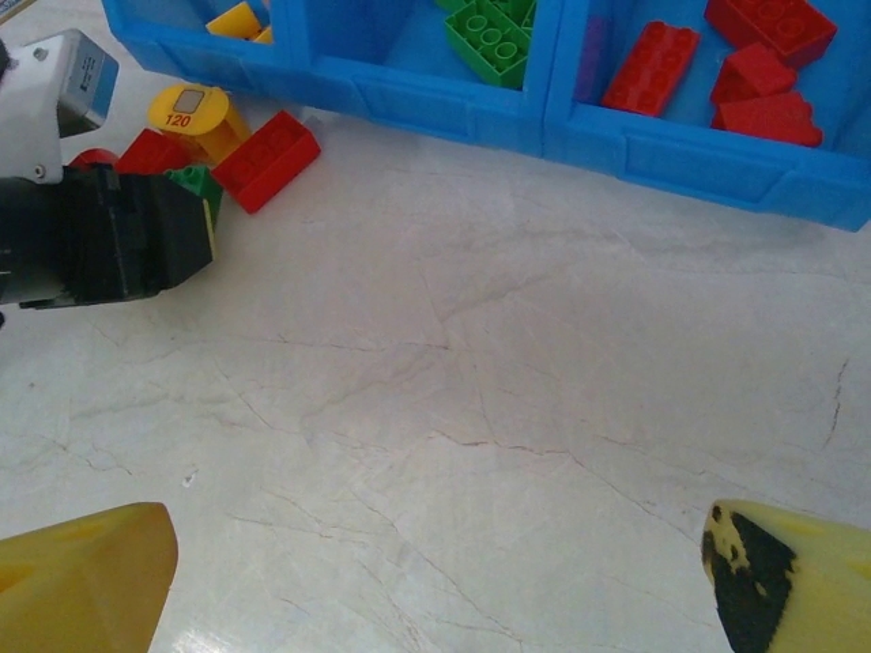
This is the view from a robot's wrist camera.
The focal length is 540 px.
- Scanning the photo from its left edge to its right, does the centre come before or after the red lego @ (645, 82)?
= before
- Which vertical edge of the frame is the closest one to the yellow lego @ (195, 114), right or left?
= left
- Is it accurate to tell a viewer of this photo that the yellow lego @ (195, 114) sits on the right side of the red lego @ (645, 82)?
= no
